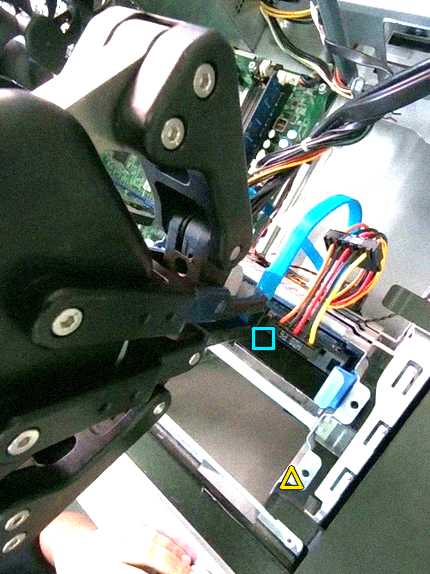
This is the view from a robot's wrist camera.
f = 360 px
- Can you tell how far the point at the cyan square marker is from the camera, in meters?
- 0.162m
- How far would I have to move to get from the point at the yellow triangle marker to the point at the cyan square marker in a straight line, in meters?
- 0.059m
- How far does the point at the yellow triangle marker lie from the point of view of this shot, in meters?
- 0.148m
